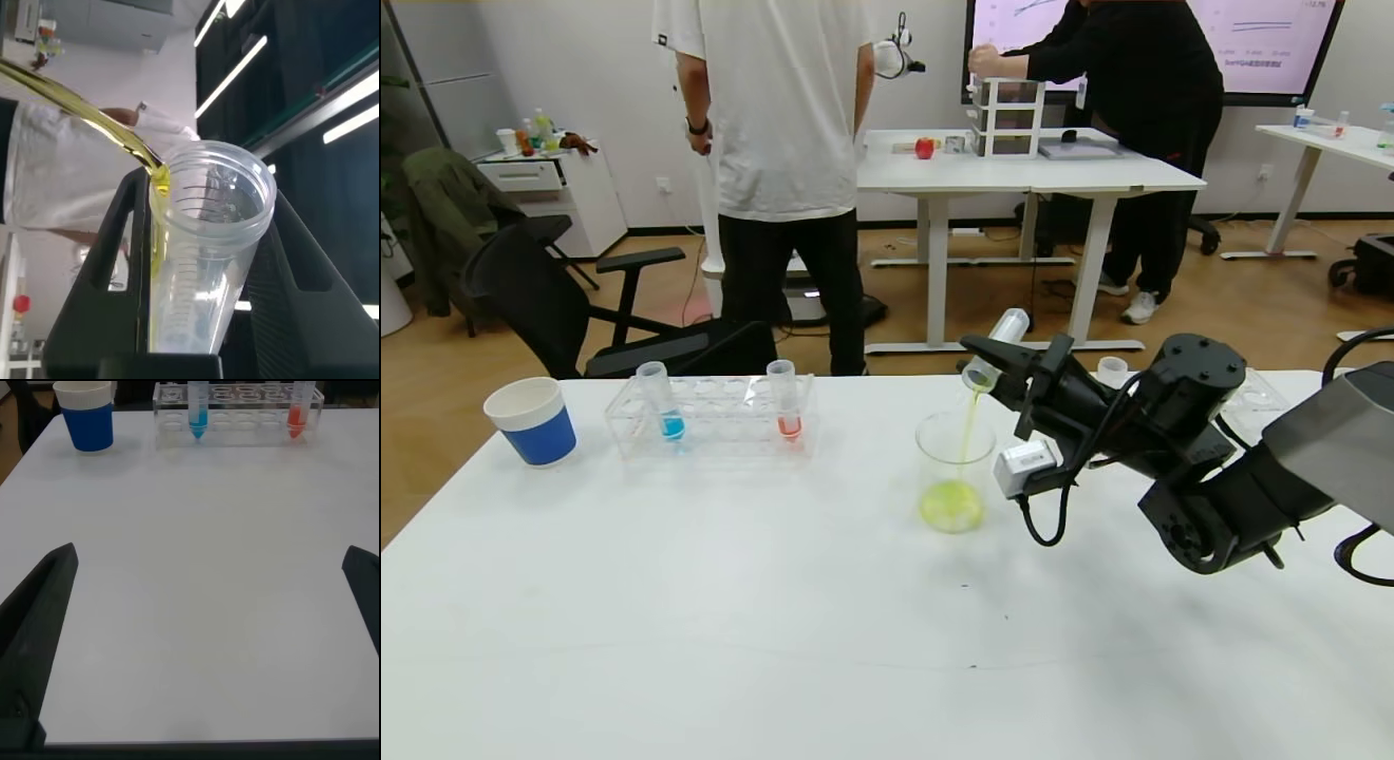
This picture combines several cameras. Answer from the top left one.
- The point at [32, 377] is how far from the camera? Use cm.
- Depth: 152.9 cm.
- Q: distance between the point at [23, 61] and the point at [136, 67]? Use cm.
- Roughly 108.6 cm.
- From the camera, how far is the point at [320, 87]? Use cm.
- About 341.9 cm.
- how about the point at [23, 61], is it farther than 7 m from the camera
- no
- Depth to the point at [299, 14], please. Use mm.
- Estimated at 3903 mm.
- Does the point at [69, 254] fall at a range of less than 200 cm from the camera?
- no
